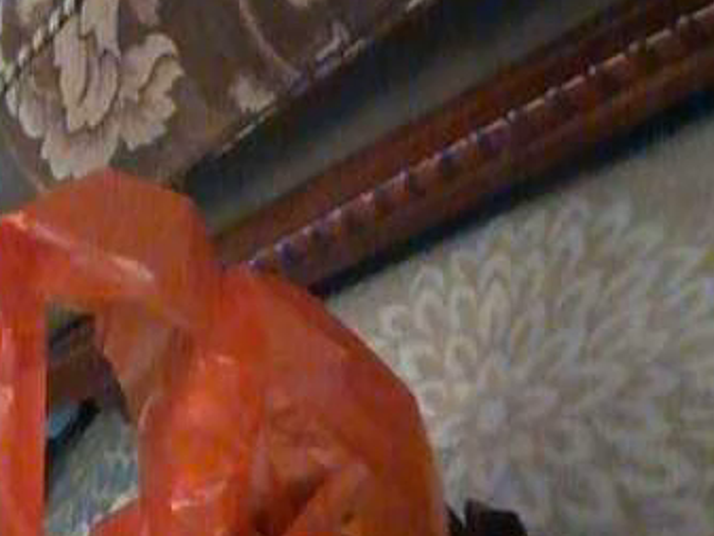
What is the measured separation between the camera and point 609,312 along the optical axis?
644 mm

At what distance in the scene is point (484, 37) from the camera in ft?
2.117

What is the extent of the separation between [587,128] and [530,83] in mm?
64

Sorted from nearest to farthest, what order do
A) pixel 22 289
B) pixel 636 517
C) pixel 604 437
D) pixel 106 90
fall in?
pixel 22 289
pixel 636 517
pixel 604 437
pixel 106 90

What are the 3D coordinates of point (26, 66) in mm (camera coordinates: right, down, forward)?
(-304, -139, 650)

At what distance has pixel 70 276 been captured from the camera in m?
0.215

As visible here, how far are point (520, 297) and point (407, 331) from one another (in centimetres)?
13.8

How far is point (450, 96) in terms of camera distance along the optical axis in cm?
68.2

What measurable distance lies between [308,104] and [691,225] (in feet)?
1.259

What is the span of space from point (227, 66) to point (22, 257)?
0.404m

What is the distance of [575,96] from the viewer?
64.5 cm

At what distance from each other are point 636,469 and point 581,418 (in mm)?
66

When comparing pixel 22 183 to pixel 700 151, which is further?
pixel 22 183

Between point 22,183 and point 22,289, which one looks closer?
point 22,289

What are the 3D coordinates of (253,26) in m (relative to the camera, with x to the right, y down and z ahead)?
(-0.085, -0.149, 0.577)

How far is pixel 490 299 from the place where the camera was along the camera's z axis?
0.749 meters

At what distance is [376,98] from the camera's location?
2.282ft

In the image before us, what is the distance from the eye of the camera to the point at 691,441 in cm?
52.3

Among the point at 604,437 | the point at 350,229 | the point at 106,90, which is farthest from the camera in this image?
the point at 350,229

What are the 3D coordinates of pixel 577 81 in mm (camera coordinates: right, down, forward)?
(206, -130, 638)

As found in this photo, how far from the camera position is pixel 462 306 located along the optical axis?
0.768 metres

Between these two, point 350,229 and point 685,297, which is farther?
point 350,229

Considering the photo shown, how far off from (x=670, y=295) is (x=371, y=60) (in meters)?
0.323
